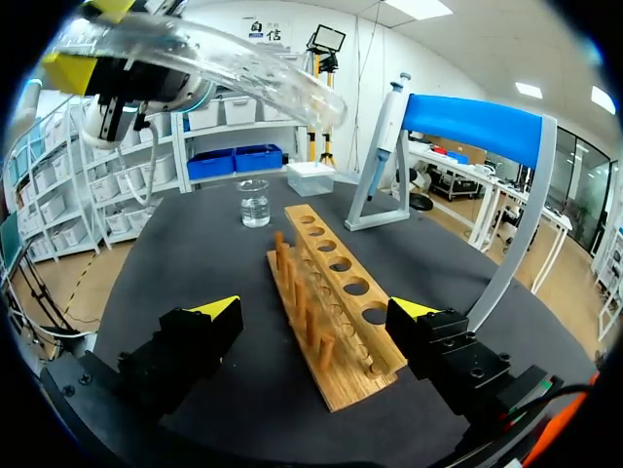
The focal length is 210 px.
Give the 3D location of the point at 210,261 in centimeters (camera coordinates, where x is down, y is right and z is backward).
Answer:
(5.7, -17.4, -30.6)

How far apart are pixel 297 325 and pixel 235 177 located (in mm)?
2044

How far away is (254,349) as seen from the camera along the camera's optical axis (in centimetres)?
18.3

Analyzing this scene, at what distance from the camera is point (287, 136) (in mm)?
2172

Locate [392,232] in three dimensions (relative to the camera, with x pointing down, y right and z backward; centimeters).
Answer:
(1.1, 15.6, -39.5)

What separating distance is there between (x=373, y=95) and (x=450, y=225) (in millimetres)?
1949

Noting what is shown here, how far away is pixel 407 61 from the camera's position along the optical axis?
2138 mm

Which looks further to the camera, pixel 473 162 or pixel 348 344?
pixel 473 162

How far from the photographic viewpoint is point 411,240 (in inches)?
14.56

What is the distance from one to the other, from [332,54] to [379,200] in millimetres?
1716

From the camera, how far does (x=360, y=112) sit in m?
2.340

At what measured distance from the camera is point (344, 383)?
141mm

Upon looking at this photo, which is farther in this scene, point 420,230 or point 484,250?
point 484,250

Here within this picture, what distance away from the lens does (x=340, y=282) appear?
16.2cm

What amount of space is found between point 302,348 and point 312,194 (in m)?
0.437

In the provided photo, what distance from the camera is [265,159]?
1.641 metres

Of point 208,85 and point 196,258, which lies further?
point 196,258
